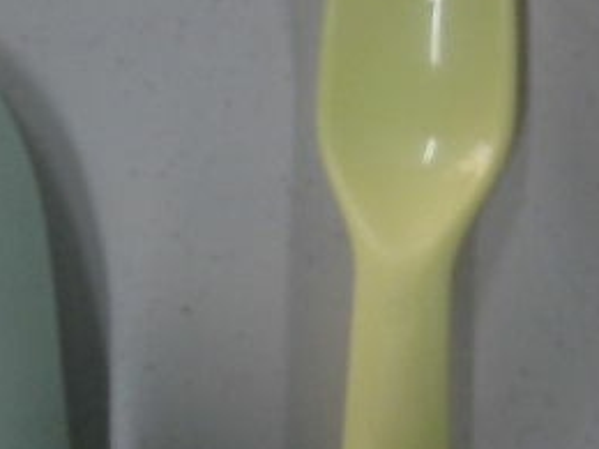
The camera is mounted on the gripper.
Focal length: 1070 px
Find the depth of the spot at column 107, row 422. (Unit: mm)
145 mm

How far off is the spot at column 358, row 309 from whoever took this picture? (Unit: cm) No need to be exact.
14 cm

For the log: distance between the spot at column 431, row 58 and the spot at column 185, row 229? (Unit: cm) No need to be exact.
4 cm

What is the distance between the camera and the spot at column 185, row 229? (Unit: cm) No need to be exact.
14 cm

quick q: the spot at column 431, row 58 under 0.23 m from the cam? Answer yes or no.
yes

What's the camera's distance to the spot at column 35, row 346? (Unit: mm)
143 mm

